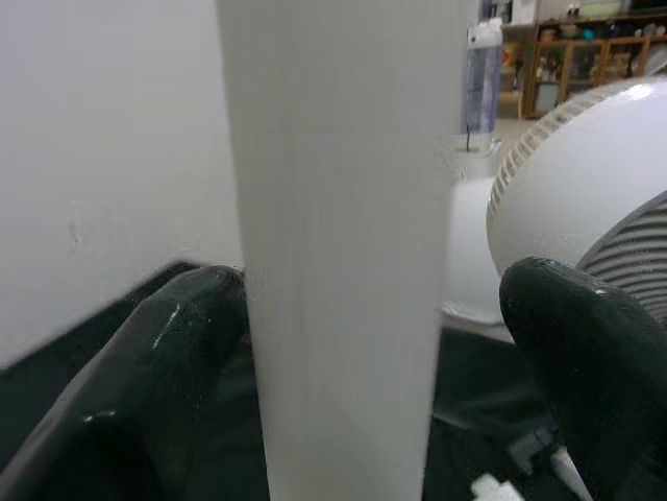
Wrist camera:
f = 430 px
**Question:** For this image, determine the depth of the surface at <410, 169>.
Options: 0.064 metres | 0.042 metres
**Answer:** 0.064 metres

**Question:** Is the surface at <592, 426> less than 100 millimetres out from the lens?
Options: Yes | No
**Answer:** Yes

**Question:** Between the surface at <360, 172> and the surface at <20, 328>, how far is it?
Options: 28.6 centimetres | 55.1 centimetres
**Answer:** 55.1 centimetres

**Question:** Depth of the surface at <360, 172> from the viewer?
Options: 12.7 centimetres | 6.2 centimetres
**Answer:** 6.2 centimetres

